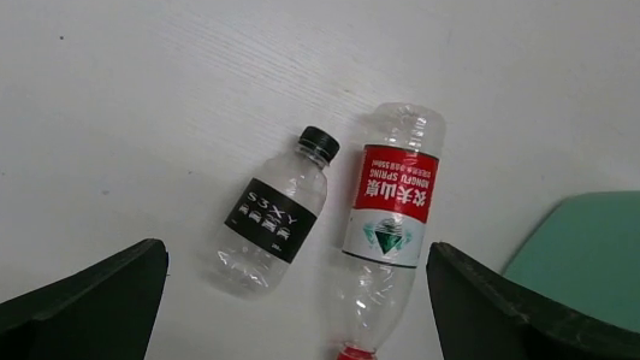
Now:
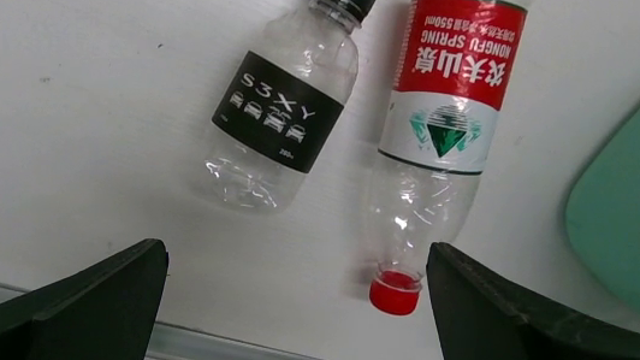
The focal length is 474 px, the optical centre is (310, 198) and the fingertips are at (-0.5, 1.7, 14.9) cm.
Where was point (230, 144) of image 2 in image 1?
[236, 240]
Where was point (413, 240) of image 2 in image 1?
[368, 321]
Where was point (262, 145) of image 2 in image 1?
[260, 240]
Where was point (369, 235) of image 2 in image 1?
[336, 319]
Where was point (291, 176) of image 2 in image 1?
[279, 264]
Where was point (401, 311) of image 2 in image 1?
out of view
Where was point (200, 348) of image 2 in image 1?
out of view
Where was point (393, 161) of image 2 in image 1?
[352, 258]
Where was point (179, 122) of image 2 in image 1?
[197, 227]
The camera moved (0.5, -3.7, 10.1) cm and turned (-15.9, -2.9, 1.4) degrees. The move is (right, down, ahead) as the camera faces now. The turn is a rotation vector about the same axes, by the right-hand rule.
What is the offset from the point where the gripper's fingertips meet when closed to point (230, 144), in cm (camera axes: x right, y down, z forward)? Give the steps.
Same point in image 1: (236, 240)
Lens distortion: small
With the camera's turn undone = (236, 240) rotated by (15.9, 2.9, -1.4) degrees = (259, 109)
Shift in y = 109 - 144 = -35 px
Pixels from centre = 109 - 198 = -89 px
Depth = (focal length * move down - pixels from centre * move ahead) / shift = (474 * (-3.7) - (-89) * 10.1) / (-35) = (-1753.8 - (-898.9)) / (-35) = -854.9 / (-35) = 24.4 cm
Right of the camera = (x - centre x) * depth / focal length = (230 - 310) * 24.4 / 474 = -4.1 cm
Down from the camera = (y - centre y) * depth / focal length = (144 - 198) * 24.4 / 474 = -2.8 cm
From the fingertips = (right, down, depth) - fingertips = (-4.1, -2.8, 24.4) - (-0.5, 1.7, 14.9) = (-3.6, -4.5, 9.5) cm
Between the fingers? no
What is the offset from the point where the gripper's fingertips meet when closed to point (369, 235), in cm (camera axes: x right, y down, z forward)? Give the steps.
Same point in image 1: (336, 319)
Lens distortion: small
With the camera's turn undone = (336, 319) rotated by (15.9, 2.9, -1.4) degrees = (360, 184)
Shift in y = 184 - 235 = -51 px
Pixels from centre = 184 - 198 = -14 px
Depth = (focal length * move down - pixels from centre * move ahead) / shift = (474 * (-3.7) - (-14) * 10.1) / (-51) = (-1753.8 - (-141.4)) / (-51) = -1612.4 / (-51) = 31.6 cm
Right of the camera = (x - centre x) * depth / focal length = (369 - 310) * 31.6 / 474 = 3.9 cm
Down from the camera = (y - centre y) * depth / focal length = (235 - 198) * 31.6 / 474 = 2.5 cm
From the fingertips = (right, down, depth) - fingertips = (3.9, 2.5, 31.6) - (-0.5, 1.7, 14.9) = (4.4, 0.8, 16.7) cm
Between the fingers? no
